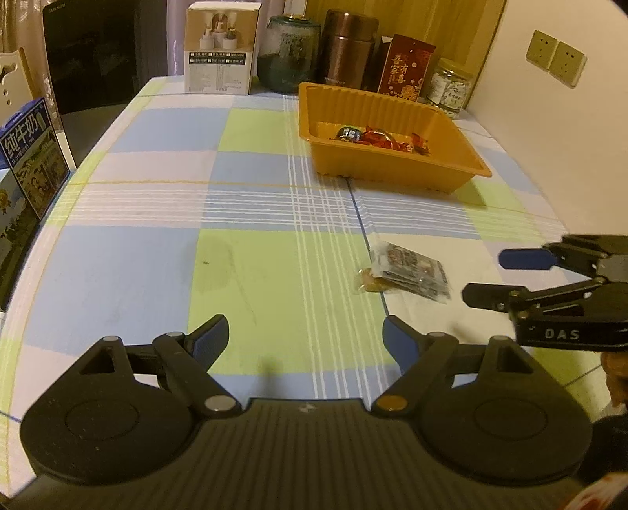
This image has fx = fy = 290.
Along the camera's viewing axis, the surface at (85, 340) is 18.7 centimetres out.
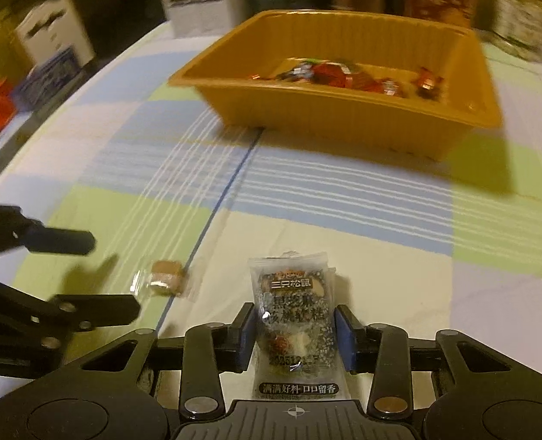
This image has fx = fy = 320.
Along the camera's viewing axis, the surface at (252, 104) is 25.8 centimetres out.
